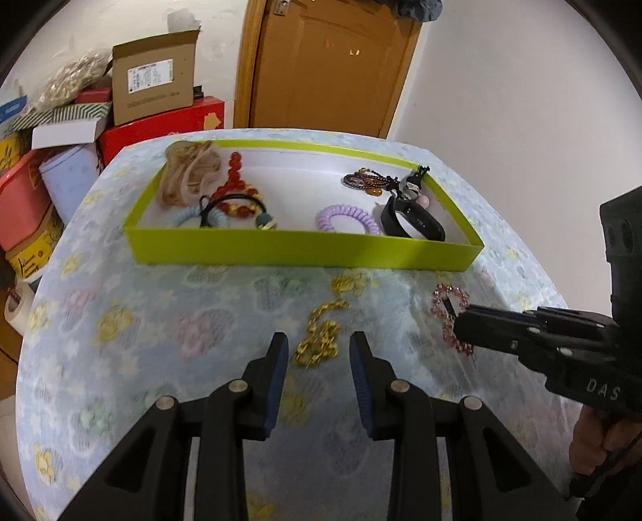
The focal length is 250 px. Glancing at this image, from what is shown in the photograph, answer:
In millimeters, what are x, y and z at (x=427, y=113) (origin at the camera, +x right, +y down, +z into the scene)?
(617, -906, 1059)

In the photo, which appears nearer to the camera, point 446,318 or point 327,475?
point 327,475

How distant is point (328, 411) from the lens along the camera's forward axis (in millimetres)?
109

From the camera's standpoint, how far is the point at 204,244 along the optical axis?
0.455 feet

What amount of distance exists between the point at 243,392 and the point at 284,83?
102.2 centimetres

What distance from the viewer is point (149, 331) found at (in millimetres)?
115

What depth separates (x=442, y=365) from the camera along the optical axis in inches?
5.33

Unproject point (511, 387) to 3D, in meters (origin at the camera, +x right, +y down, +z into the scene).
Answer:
(0.147, 0.085, 0.128)

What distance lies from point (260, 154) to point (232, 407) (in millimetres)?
247

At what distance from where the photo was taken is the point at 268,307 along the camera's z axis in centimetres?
14.2

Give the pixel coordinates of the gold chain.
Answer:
(321,337)

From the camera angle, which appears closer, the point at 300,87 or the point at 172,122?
the point at 172,122

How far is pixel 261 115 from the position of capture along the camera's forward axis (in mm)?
796

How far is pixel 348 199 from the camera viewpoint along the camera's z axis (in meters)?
0.234

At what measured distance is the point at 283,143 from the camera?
23.7 cm

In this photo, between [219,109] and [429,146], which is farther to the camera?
[429,146]

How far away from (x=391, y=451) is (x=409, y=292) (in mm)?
110

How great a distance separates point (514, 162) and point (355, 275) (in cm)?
120.5
